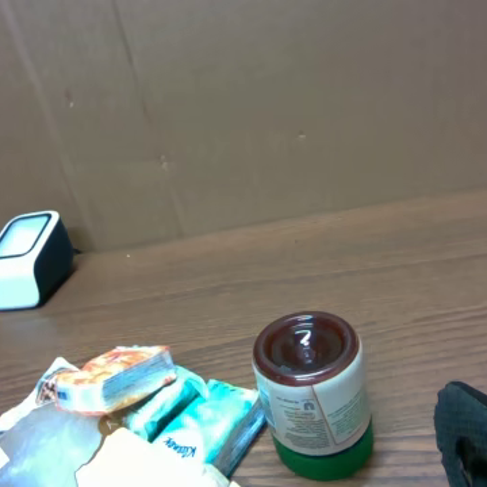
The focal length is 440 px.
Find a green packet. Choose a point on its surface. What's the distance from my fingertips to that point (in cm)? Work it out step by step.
Where the fingertips would meet: pixel (225, 403), depth ≈ 9.5 cm
Green packet: pixel (210, 434), depth ≈ 28.4 cm
Ahead = object depth - fingertip depth = 28.4 - 9.5 = 18.9 cm
Right of the fingertips ≈ -1.0 cm
Down from the fingertips ≈ 9.0 cm
Straight-line distance = √(ahead² + right² + down²) = √(18.9² + (-1.0)² + 9.0²) = 21.0 cm
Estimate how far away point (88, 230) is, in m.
0.68
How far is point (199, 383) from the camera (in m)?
0.32
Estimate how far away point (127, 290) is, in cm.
55.0
